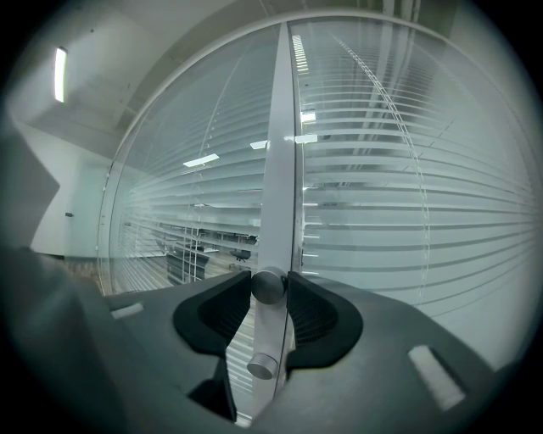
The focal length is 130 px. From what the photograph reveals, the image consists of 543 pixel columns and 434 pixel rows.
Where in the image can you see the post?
[279,170]

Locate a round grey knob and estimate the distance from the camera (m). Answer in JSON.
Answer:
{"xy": [269, 284], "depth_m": 0.106}

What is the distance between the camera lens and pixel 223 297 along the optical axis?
2.59 inches

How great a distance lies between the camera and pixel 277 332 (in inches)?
4.06

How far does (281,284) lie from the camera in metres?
0.104

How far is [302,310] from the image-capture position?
0.250ft

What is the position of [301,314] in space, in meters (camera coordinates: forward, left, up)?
(0.076, -0.021, -0.071)

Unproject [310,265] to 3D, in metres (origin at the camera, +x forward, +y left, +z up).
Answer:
(0.137, -0.044, -0.058)

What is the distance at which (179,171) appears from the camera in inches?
9.77

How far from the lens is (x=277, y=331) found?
103 millimetres

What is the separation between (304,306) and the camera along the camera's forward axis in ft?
0.247

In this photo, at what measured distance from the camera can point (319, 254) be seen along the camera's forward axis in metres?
0.135
